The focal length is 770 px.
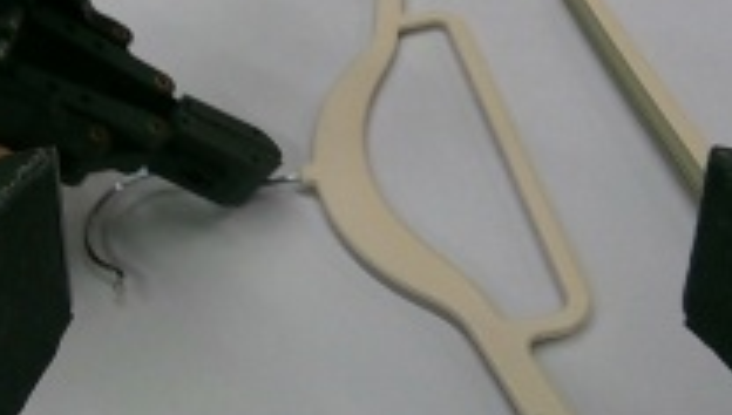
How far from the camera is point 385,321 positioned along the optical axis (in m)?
0.232

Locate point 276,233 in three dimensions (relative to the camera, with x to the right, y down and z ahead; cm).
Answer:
(-3.0, 0.9, 25.8)

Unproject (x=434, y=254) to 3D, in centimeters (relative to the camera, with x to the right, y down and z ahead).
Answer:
(2.1, 1.4, 24.2)

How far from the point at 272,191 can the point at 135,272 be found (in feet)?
0.178

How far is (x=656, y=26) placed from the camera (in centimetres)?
29.9

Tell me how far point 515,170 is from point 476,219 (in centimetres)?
2.4

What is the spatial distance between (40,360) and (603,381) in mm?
163

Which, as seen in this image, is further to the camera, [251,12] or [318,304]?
[251,12]

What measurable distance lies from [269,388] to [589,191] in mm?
118

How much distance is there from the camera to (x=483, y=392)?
21.4 centimetres

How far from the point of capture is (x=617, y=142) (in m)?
0.264

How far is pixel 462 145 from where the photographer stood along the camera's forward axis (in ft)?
0.894

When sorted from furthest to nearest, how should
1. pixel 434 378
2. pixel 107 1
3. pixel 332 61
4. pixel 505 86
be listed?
pixel 107 1 → pixel 332 61 → pixel 505 86 → pixel 434 378

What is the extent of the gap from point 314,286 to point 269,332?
0.067 feet

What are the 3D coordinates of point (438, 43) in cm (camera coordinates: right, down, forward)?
(2.9, -6.7, 31.1)

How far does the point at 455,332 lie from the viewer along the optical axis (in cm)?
22.7

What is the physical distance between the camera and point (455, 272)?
0.779 ft

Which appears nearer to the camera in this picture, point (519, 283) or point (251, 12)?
point (519, 283)

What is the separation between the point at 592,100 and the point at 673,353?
3.95 inches

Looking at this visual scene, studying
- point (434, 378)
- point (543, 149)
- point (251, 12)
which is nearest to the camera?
point (434, 378)

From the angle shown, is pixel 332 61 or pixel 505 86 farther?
pixel 332 61

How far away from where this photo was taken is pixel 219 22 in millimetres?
340

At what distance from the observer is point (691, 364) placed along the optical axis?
21.2 centimetres
